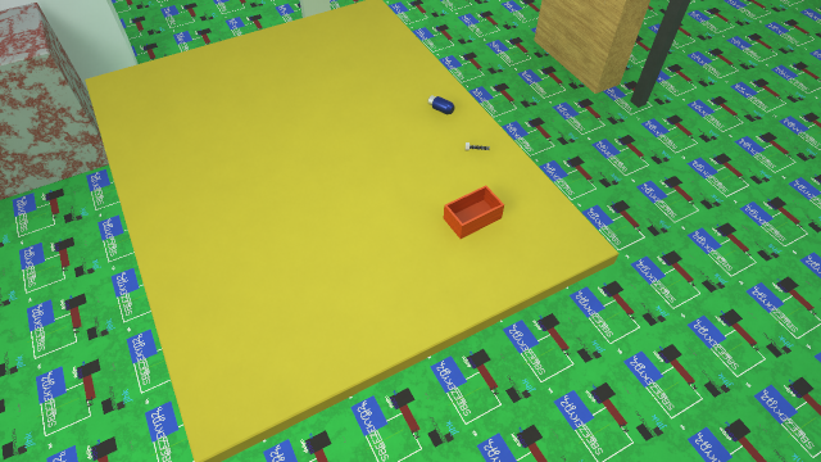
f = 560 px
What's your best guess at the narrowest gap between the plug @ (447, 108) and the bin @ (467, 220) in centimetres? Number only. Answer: 20
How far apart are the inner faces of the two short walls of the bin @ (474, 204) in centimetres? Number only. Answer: 7
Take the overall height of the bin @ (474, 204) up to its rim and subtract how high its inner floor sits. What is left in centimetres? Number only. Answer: 3
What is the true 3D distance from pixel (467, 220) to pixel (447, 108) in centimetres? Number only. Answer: 24
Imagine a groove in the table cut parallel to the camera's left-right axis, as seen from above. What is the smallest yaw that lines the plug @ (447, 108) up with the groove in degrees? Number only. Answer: 35
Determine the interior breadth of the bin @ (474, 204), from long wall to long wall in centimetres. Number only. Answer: 4
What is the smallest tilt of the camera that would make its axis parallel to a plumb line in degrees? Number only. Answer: 38
